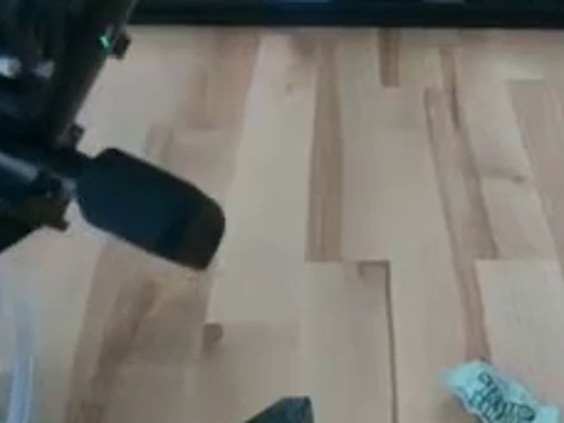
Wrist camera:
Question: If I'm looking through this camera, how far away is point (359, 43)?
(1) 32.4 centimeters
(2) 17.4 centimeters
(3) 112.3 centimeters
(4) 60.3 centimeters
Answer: (4) 60.3 centimeters

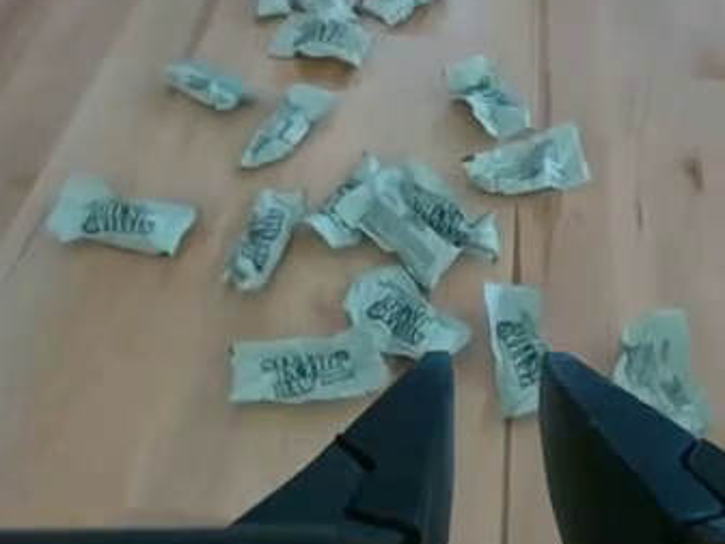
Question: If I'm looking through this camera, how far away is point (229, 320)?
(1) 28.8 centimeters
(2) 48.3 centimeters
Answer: (1) 28.8 centimeters

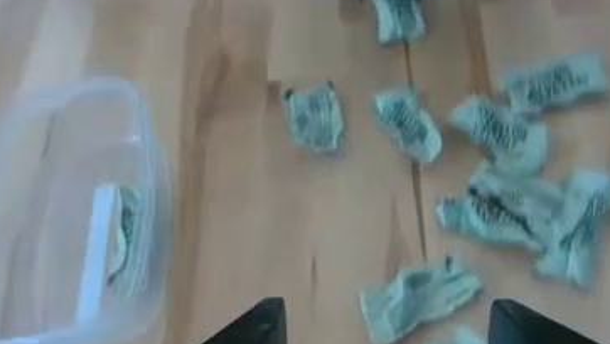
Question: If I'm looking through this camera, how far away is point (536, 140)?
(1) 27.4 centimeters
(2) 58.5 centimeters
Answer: (1) 27.4 centimeters

